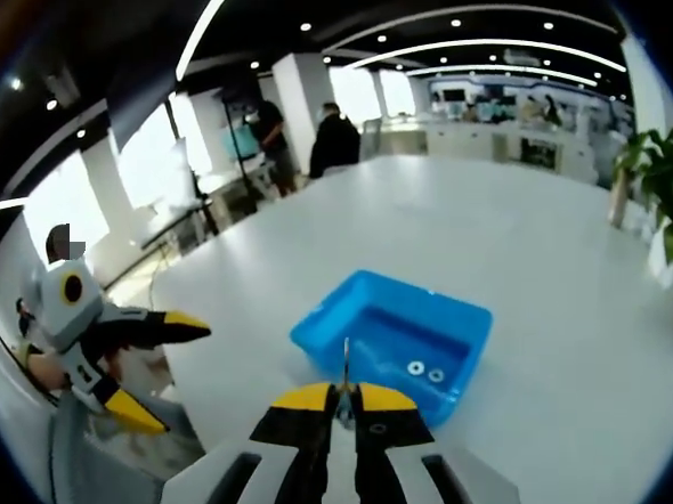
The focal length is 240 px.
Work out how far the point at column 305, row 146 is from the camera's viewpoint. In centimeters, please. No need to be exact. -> 384 centimetres
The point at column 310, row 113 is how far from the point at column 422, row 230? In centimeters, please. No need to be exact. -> 369 centimetres
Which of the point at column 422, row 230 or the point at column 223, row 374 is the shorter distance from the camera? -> the point at column 223, row 374
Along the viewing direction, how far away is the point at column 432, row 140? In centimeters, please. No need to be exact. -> 230 centimetres
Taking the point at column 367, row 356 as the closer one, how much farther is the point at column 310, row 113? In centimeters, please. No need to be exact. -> 314 centimetres
